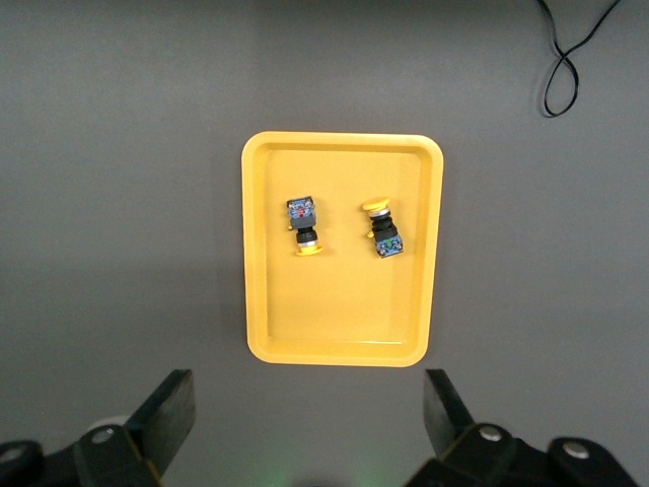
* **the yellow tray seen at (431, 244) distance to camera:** 0.532 m
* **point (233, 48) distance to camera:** 0.510 m
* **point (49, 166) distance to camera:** 0.555 m
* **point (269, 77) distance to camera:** 0.517 m
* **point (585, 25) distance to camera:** 0.489 m
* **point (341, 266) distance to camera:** 0.573 m
